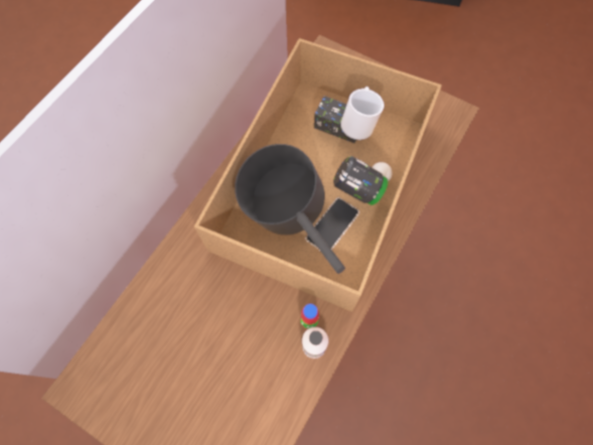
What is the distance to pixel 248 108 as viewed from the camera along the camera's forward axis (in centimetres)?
159.1

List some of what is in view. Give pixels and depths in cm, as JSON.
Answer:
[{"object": "mug", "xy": [358, 121], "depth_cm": 116.1}, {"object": "pot", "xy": [283, 194], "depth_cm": 117.8}, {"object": "phone", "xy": [335, 223], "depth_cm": 120.6}, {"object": "bottle", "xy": [309, 316], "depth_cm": 99.8}]

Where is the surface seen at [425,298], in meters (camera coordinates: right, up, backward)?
(0.555, -0.327, -1.969)

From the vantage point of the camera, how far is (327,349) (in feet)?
3.588

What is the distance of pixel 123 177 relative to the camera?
114.8 cm

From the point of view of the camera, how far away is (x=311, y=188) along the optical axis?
3.813 feet

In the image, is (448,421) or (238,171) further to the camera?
(448,421)

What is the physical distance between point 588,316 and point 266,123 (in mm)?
1635

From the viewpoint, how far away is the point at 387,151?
129.7 cm

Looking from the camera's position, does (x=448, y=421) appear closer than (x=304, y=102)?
No

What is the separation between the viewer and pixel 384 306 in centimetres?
195.7

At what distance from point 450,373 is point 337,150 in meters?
1.106

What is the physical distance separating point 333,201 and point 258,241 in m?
0.228

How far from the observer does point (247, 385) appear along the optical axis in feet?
3.494

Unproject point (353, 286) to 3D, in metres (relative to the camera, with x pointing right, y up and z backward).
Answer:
(0.144, -0.160, -1.149)

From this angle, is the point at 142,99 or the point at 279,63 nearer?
the point at 142,99

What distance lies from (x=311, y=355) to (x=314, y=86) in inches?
31.16

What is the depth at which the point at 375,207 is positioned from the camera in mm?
1231
